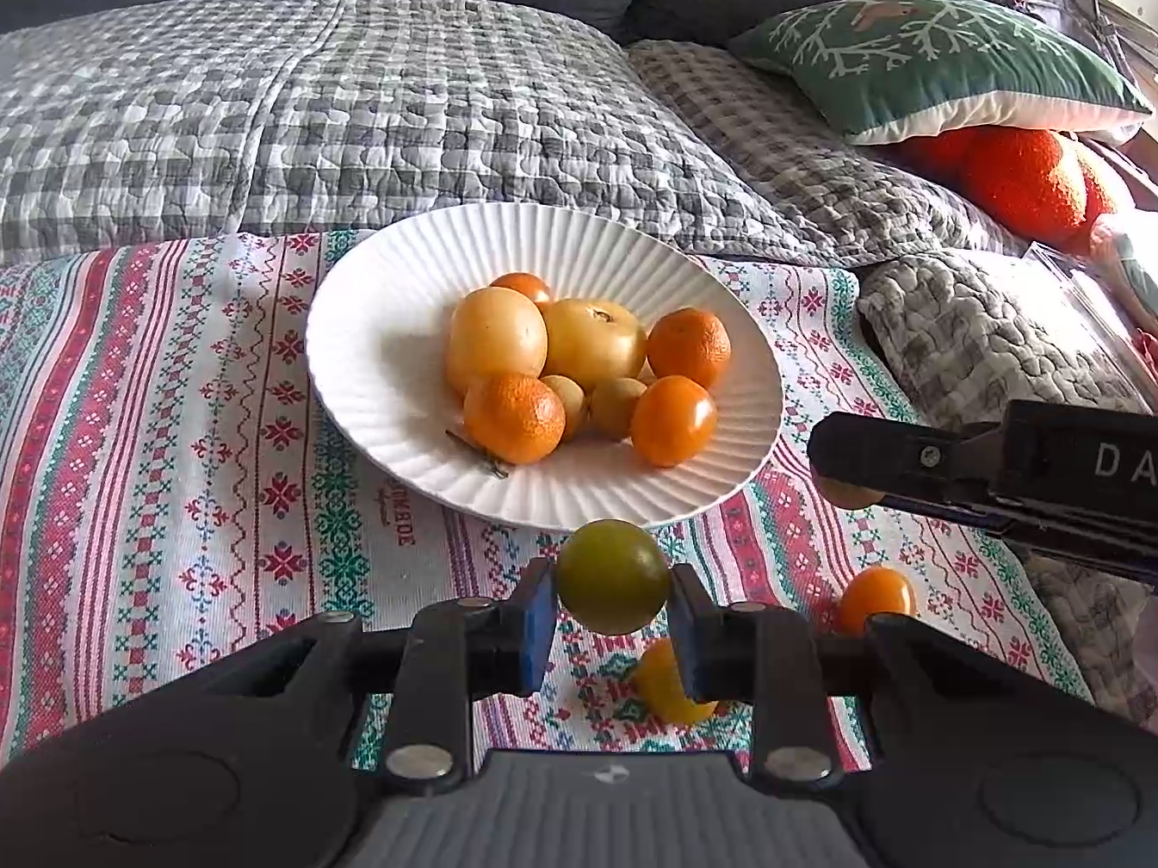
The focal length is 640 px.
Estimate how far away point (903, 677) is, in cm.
7.6
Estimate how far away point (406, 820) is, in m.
0.051
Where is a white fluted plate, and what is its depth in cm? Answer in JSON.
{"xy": [378, 319], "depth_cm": 27.2}
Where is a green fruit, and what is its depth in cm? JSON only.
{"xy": [612, 571], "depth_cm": 14.1}
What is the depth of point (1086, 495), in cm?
7.6
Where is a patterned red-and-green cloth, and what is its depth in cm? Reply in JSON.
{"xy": [153, 501], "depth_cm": 20.2}
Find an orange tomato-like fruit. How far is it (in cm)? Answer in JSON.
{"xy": [674, 416], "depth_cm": 24.7}
